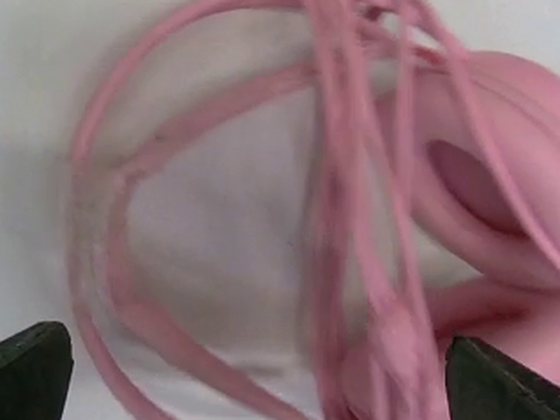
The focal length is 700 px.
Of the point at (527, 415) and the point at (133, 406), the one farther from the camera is the point at (133, 406).
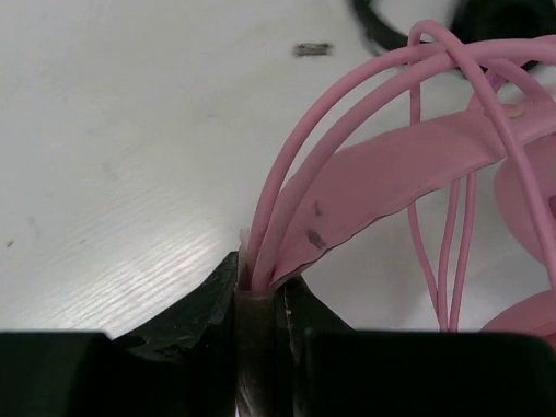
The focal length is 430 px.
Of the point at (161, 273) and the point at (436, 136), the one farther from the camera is the point at (161, 273).
